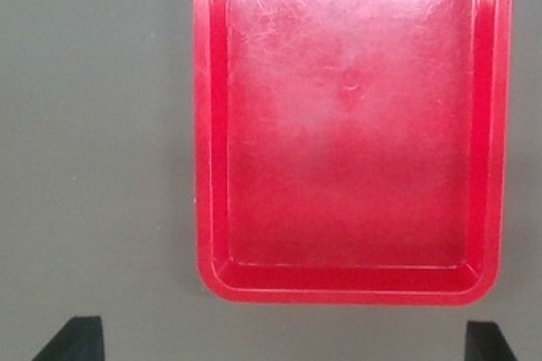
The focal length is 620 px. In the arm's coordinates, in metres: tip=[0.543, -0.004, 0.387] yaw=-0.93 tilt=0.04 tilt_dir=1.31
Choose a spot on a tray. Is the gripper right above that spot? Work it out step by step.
Tray: at (353, 34)
Going straight down, the gripper lands at: (326, 142)
Error right in the picture ≈ 0.025 m
Error up in the picture ≈ 0.096 m
Picture right, in the arm's axes = (cos(yaw), sin(yaw)) = (cos(-0.93), sin(-0.93)) = (0.598, -0.802)
Picture up, in the arm's axes = (-sin(yaw), cos(yaw)) = (0.802, 0.598)
Move = error right * picture right + error up * picture up = 0.025 * (0.598, -0.802) + 0.096 * (0.802, 0.598) = (0.092, 0.037) m
Target = tip + move = (0.543, -0.004) + (0.092, 0.037) = (0.635, 0.033) m
Distance to move = sqrt(0.092^2 + 0.037^2) = 0.099 m
Lined up (within 0.02 m)? 0.099 >= 0.02, so no
